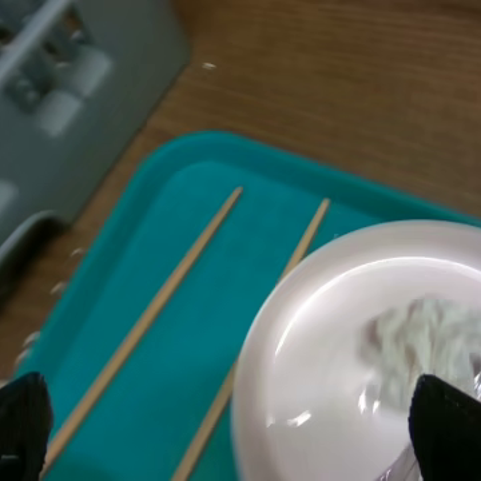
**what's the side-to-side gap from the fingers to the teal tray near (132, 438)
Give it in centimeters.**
5.3 centimeters left

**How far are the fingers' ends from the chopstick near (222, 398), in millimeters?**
145 millimeters

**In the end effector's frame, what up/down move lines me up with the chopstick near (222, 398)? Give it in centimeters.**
10.2 centimeters down

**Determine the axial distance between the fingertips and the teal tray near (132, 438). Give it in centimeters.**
9.7 centimeters

